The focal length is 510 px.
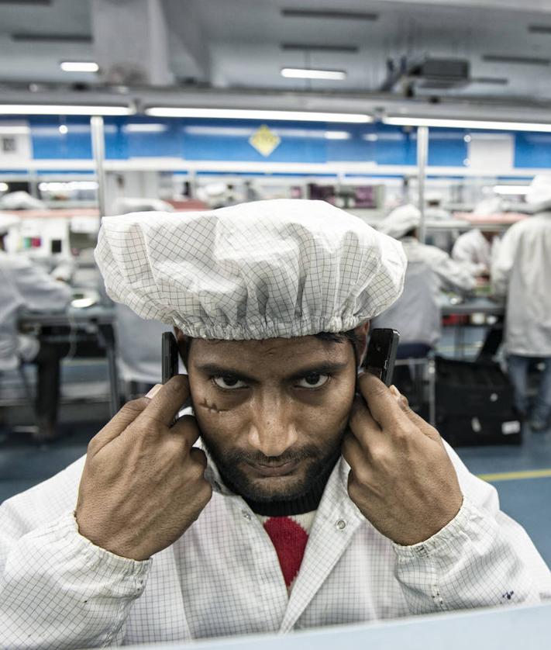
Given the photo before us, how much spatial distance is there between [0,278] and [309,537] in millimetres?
3200

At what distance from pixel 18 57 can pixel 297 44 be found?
15.2 ft

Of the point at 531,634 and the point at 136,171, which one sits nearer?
the point at 531,634

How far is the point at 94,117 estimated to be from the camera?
413 centimetres

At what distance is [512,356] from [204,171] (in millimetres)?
4703

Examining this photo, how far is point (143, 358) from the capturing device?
3.36 meters

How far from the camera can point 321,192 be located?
5.10 meters

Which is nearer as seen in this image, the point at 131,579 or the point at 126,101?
the point at 131,579

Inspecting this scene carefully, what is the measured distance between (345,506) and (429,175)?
7494 mm

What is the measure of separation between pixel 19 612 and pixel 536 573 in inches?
36.1

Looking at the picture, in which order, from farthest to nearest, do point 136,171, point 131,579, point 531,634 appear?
point 136,171
point 131,579
point 531,634

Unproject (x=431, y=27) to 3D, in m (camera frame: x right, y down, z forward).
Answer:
(2.06, -3.92, 6.73)

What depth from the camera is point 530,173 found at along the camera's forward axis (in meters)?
7.62

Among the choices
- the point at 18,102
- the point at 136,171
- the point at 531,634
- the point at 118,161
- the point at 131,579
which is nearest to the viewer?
the point at 531,634

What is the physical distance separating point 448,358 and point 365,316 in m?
3.36

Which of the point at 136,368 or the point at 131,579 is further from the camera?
the point at 136,368

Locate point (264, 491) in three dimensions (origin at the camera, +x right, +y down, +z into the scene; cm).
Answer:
(-2, 29, 89)

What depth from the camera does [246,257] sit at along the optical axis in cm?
73

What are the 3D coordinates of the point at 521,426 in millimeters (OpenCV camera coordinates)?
(1879, 774, 3902)

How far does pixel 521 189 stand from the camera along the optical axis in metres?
7.89

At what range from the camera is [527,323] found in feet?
12.8

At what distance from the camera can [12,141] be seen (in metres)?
6.56

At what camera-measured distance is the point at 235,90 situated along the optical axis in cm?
359
